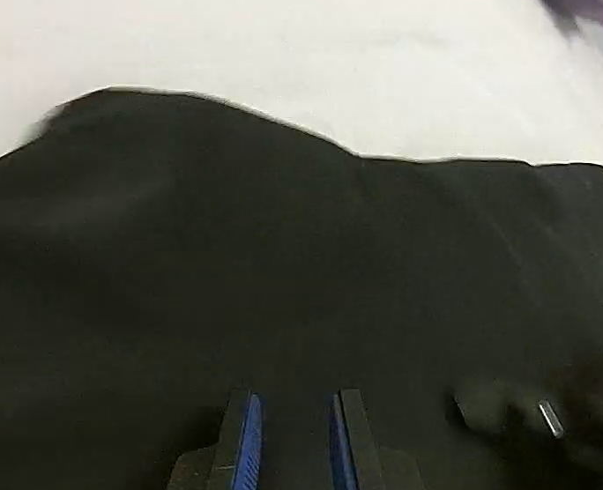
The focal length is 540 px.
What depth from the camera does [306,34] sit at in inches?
11.84

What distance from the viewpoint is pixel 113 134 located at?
137 millimetres

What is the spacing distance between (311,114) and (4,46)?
14.9 centimetres

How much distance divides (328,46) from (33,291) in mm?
248

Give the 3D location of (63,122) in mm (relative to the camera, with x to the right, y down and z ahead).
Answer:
(-65, -34, 138)

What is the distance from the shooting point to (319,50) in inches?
11.88

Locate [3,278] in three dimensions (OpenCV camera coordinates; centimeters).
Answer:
(-6.6, 0.7, 10.9)

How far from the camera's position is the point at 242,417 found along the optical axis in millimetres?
105

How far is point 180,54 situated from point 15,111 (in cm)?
8.6

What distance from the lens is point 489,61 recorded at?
0.493m

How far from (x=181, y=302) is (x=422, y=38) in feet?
1.158

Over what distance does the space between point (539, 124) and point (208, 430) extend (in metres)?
0.499

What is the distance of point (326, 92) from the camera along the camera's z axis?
28.6 centimetres

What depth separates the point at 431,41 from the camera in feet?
1.371

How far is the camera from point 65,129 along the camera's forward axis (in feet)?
0.443

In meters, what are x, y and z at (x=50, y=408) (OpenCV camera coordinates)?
(-0.054, 0.035, 0.106)

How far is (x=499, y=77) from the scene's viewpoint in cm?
49.3

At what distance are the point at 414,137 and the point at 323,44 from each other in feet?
0.256
